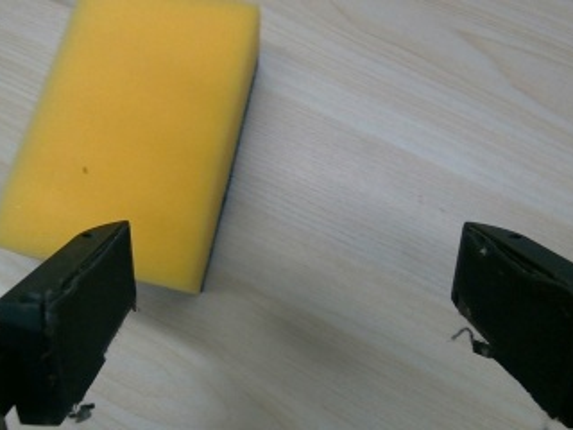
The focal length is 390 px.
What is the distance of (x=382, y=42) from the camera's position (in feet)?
0.619

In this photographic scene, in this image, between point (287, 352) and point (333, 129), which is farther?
point (333, 129)

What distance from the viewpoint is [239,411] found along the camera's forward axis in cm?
14.3

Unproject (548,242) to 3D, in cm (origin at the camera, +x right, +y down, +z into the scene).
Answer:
(10.9, 1.2, 17.0)

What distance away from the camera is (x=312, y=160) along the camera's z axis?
0.559 feet

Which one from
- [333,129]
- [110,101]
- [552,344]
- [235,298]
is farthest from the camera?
[333,129]

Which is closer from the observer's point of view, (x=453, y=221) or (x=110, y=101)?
(x=110, y=101)

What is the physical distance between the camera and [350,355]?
0.497ft

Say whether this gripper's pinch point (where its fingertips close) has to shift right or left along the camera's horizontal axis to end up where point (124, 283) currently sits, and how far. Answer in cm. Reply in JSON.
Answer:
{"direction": "left", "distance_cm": 3.7}

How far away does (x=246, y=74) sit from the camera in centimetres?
14.3

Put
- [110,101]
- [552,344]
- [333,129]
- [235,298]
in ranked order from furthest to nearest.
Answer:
[333,129]
[235,298]
[110,101]
[552,344]

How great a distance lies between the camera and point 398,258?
0.163 meters

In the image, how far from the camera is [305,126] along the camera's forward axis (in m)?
0.174

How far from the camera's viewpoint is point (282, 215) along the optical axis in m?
0.163

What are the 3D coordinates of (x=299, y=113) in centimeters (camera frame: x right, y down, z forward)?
(0.6, -4.5, 17.5)

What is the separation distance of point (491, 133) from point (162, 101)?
0.143m

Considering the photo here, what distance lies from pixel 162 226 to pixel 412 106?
125 mm

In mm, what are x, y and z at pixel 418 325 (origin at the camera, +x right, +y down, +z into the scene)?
(51, 43, 157)

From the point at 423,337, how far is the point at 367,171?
7.1 centimetres

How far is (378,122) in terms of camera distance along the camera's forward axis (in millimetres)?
177

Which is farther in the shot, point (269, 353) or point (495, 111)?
point (495, 111)

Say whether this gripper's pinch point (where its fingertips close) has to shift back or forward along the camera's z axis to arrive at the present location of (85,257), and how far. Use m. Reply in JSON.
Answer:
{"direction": "back", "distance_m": 0.041}

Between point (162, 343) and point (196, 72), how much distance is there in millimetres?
102

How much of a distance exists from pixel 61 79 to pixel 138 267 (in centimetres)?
7.3

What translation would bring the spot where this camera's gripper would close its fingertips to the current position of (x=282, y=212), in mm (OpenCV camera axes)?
(-3, -8, 51)

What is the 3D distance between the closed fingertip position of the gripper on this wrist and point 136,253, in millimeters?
49

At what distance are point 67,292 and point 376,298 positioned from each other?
0.121 metres
